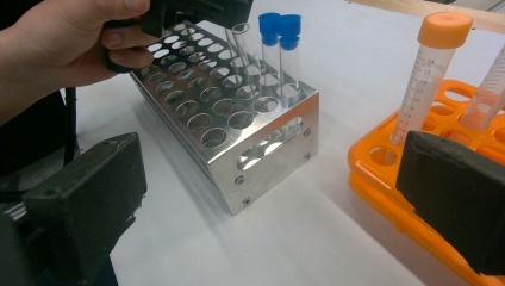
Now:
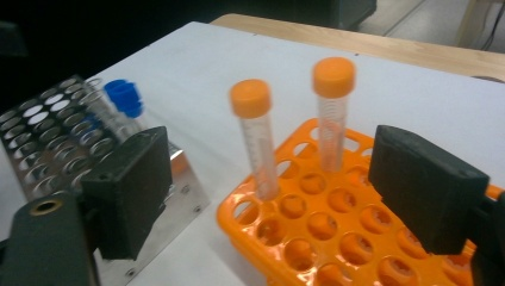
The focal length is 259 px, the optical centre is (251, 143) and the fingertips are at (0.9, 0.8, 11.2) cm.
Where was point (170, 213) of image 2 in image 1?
[289, 152]
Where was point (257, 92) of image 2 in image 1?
[461, 20]
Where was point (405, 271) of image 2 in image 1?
out of view
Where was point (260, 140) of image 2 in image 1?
[435, 76]
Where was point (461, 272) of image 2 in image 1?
out of view
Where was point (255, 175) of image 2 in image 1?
[401, 117]
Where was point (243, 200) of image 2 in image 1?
[378, 143]
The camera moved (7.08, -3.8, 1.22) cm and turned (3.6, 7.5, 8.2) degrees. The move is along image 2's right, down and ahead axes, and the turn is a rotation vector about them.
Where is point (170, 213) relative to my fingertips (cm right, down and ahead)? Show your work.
In image 1: (289, 152)
Lens distortion: small
Corrected for the turn = (289, 152) rotated by (-3.6, -7.5, -8.2) degrees = (257, 165)
Disparity in x = 257 - 170 = 87 px
Pixels from centre = 257 - 251 = 6 px
Depth = (focal length * move right - pixels from centre * move ahead) / disparity = (259 * 7.08 - 6 * 1.22) / 87 = (1833.72 - 7.32) / 87 = 1826.4 / 87 = 21.0 cm
Right of the camera = (x - centre x) * depth / focal length = (170 - 251) * 21.0 / 259 = -6.6 cm
Down from the camera = (y - centre y) * depth / focal length = (213 - 143) * 21.0 / 259 = 5.7 cm
Offset = (right, down, depth) - fingertips = (-6.6, 5.7, 21.0) - (0.9, 0.8, 11.2) = (-7.5, 4.9, 9.8) cm
Would the fingertips close on that exact spot? no
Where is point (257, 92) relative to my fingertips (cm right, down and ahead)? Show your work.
In image 1: (461, 20)
Lens distortion: small
Corrected for the turn = (461, 20) rotated by (-3.6, -7.5, -8.2) degrees = (389, 26)
Disparity in x = 389 - 257 = 132 px
Pixels from centre = 389 - 251 = 138 px
Depth = (focal length * move right - pixels from centre * move ahead) / disparity = (259 * 7.08 - 138 * 1.22) / 132 = (1833.72 - 168.36) / 132 = 1665.36 / 132 = 12.6 cm
Right of the camera = (x - centre x) * depth / focal length = (257 - 251) * 12.6 / 259 = 0.3 cm
Down from the camera = (y - centre y) * depth / focal length = (92 - 143) * 12.6 / 259 = -2.5 cm
Offset = (right, down, depth) - fingertips = (0.3, -2.5, 12.6) - (0.9, 0.8, 11.2) = (-0.6, -3.3, 1.4) cm
Would the fingertips close on that exact spot? no
